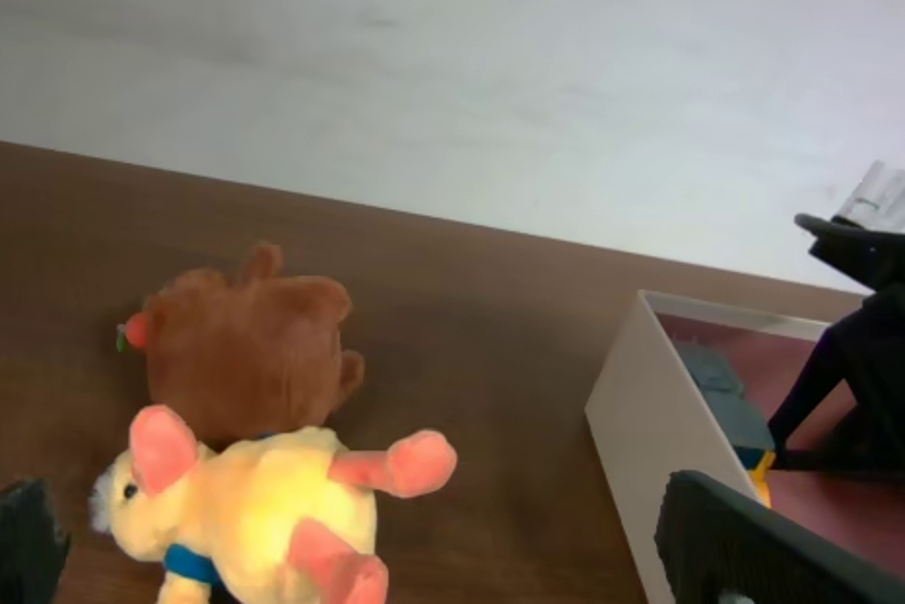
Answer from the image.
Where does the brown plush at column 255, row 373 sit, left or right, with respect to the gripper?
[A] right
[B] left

B

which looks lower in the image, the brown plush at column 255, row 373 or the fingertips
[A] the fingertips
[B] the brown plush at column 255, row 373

A

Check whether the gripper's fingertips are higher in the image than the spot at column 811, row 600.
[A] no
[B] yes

B

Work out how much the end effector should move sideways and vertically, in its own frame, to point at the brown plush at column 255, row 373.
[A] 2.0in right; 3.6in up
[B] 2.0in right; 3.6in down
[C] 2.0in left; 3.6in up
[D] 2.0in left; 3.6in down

D

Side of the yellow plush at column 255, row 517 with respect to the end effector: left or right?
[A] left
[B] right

A

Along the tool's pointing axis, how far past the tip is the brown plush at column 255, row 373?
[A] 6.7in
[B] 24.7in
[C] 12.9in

A

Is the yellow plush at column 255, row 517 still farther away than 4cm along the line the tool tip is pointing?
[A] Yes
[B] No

A

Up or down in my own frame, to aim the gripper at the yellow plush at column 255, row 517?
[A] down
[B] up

A

